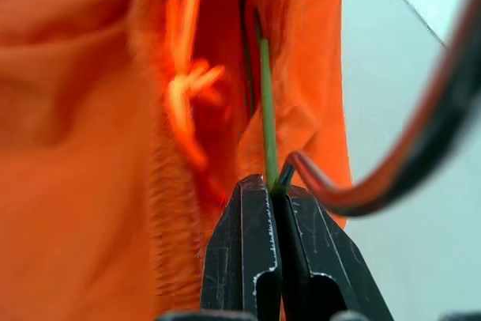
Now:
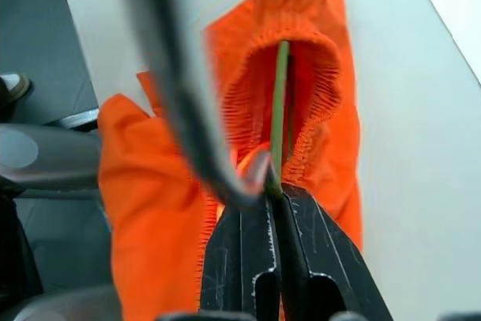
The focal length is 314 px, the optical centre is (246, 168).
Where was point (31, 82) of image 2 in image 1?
out of view
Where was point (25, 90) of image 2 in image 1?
out of view
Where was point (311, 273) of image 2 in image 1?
on the gripper
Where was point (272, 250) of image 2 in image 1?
on the gripper
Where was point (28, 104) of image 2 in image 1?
out of view
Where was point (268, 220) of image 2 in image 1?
on the gripper
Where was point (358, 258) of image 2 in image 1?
on the gripper
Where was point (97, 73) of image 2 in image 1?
out of view
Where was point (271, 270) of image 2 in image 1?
on the gripper
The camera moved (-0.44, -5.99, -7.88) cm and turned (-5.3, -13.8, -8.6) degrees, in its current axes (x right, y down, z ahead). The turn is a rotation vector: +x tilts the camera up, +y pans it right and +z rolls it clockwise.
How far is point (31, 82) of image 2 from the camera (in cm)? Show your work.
Same point in image 1: out of view, so can't triangulate
Depth by eye ≈ 105.8 cm
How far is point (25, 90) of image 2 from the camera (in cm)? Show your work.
Same point in image 1: out of view, so can't triangulate
Depth by eye ≈ 104.0 cm
